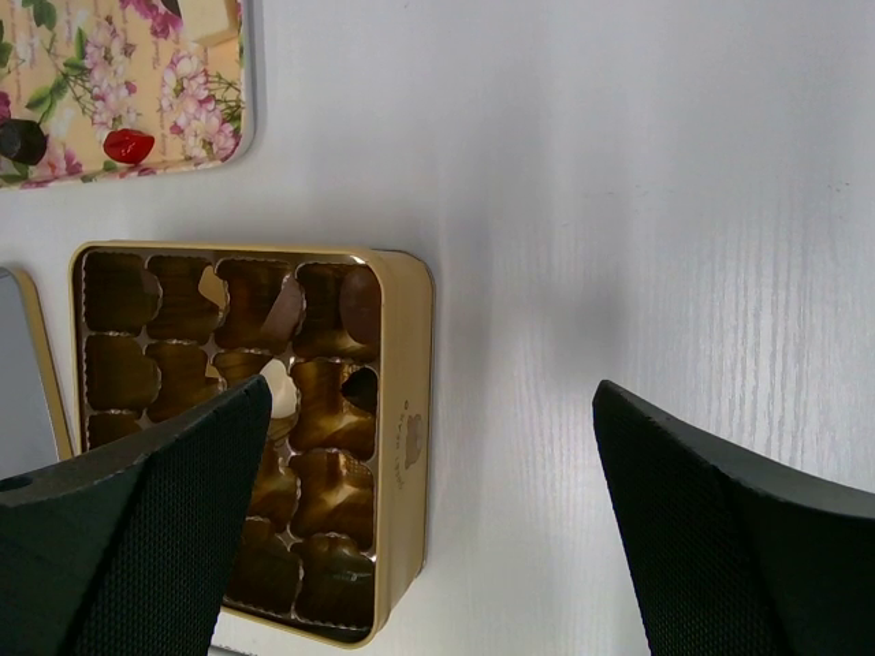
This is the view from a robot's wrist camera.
Input: With respect to the gold gridded box seen at 153,372, what is the relative position of the tray seen at 89,67 along the camera's left/right, up/down and forward/back axes? [centimeters] Count left and up and forward as positive.
Output: 6.4, 18.1, 4.5
Input: Is the straight-line distance between the gripper's fingertips and the chocolate seen at 360,290 at most 20 cm?
Output: Yes.
